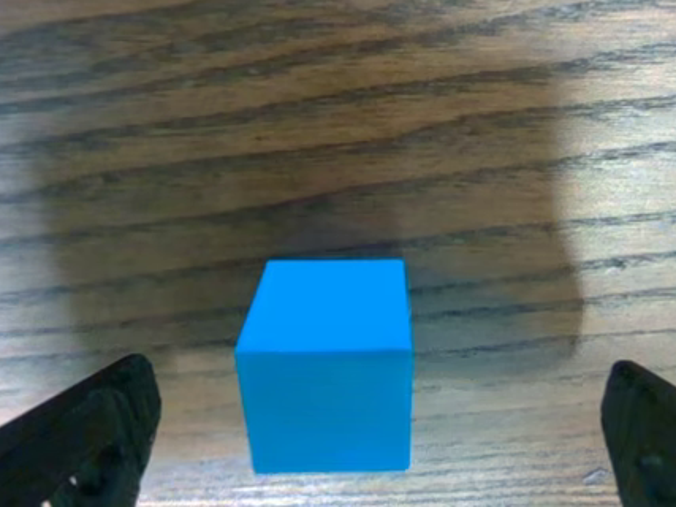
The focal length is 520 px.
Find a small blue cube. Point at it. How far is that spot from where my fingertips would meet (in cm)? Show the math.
Where the fingertips would meet: at (382, 381), depth ≈ 9.8 cm
Small blue cube: at (325, 339), depth ≈ 7.7 cm
Forward = object depth - fingertip depth = 7.7 - 9.8 = -2.1 cm
Right of the fingertips ≈ -0.9 cm
Down from the fingertips ≈ -1.2 cm
Straight-line distance = √(forward² + right² + down²) = √((-2.1)² + (-0.9)² + (-1.2)²) = 2.6 cm
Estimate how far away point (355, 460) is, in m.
0.083
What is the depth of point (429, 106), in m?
0.086
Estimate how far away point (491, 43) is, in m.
0.081
